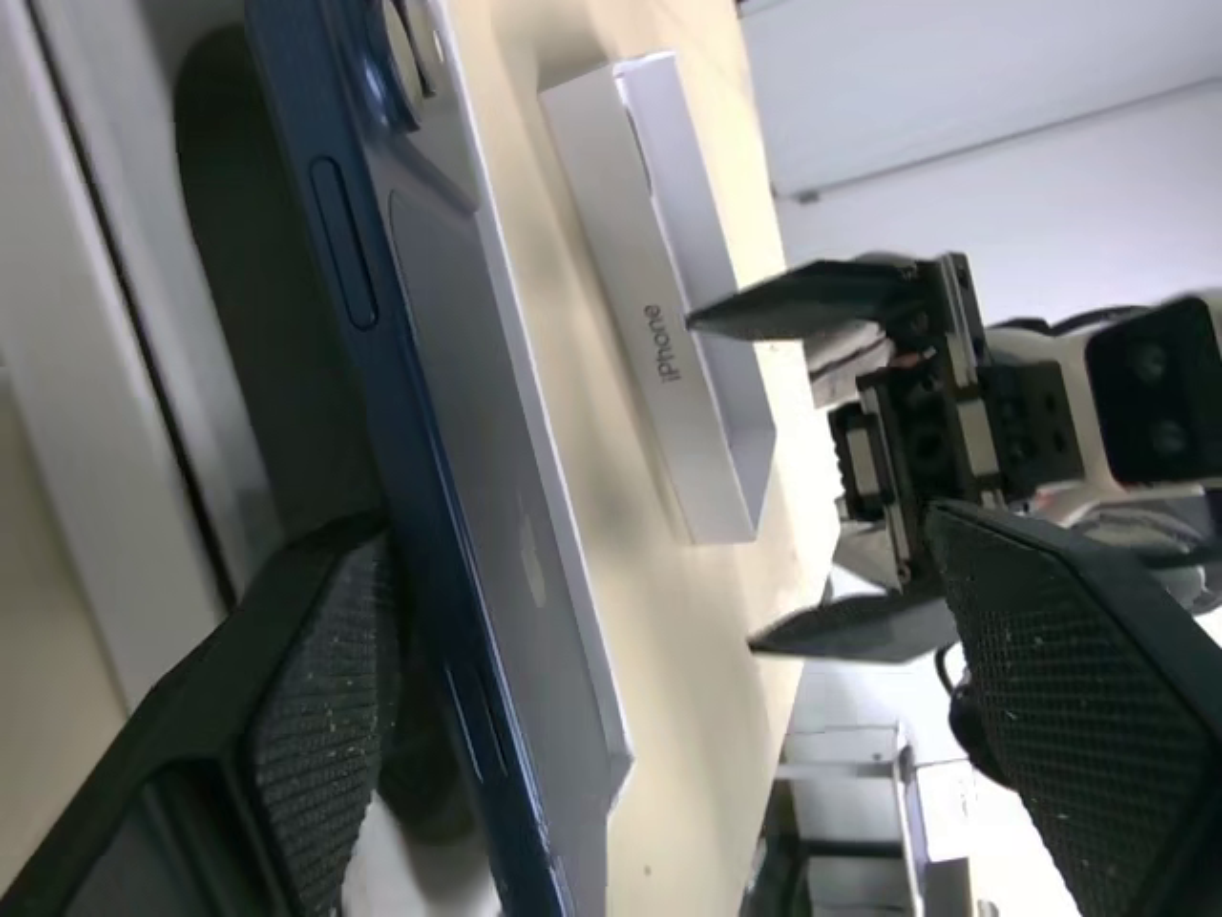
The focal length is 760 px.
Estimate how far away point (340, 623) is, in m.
0.071
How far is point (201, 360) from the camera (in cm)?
9.3
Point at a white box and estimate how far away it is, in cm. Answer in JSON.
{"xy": [621, 123], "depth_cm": 30.0}
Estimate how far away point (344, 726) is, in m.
0.072
